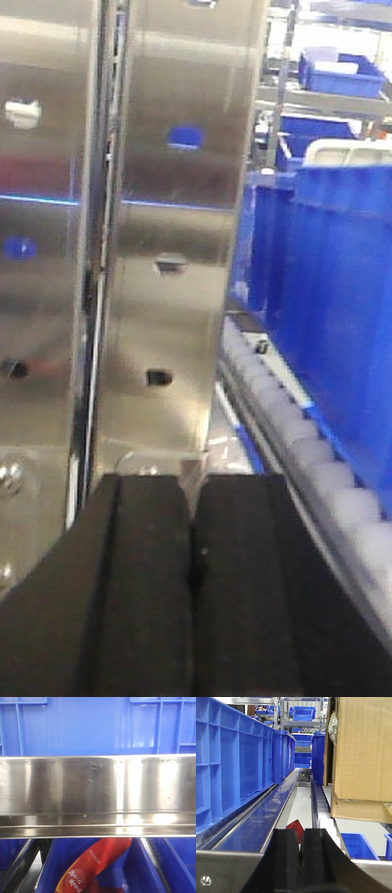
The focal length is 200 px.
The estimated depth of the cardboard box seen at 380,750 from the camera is 28.7 centimeters.
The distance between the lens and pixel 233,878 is 20.5 centimeters.
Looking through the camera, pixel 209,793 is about 25.5 centimeters away.
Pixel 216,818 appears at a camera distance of 27.7 centimeters.
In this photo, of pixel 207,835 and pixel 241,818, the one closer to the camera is pixel 207,835.
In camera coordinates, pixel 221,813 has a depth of 28.3 centimeters.
